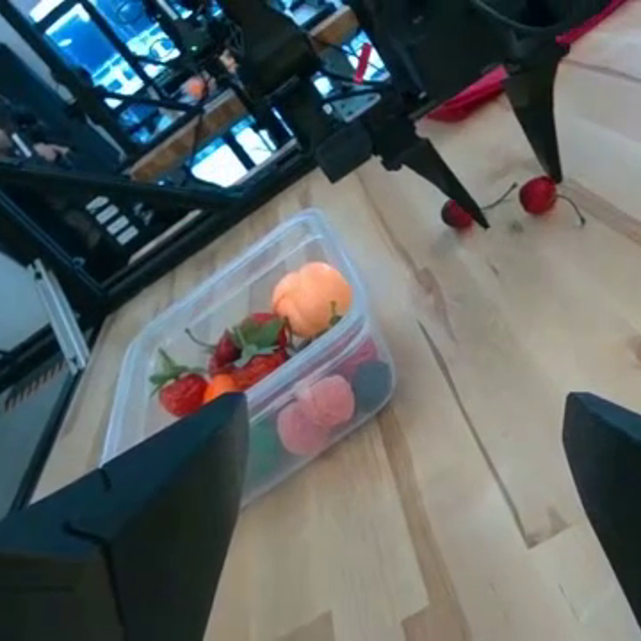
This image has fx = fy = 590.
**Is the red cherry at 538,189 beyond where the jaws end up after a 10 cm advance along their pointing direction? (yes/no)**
Yes.

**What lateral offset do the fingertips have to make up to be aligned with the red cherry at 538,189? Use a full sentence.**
The horizontal offset in the image from the tool tip to the red cherry at 538,189 is 92 mm to the right.

